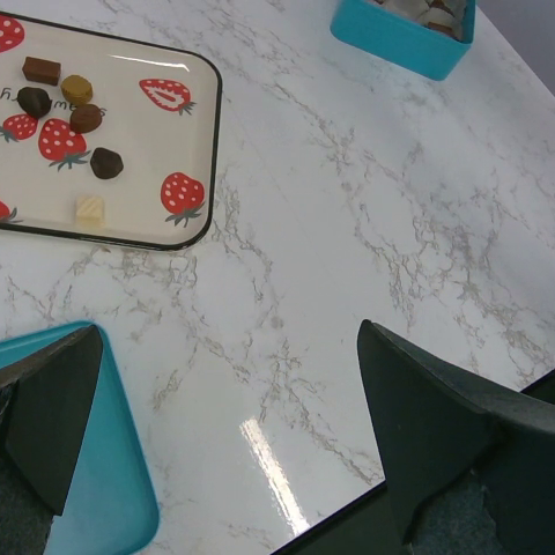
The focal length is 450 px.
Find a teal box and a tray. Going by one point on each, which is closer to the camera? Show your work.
Teal box: at (362, 26), depth ~ 60.0 cm
Tray: at (164, 138), depth ~ 48.9 cm
Compare the depths: 48.9 < 60.0
Closer to the camera: tray
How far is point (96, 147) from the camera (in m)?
0.466
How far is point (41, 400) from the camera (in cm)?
10.3
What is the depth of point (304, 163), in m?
0.523
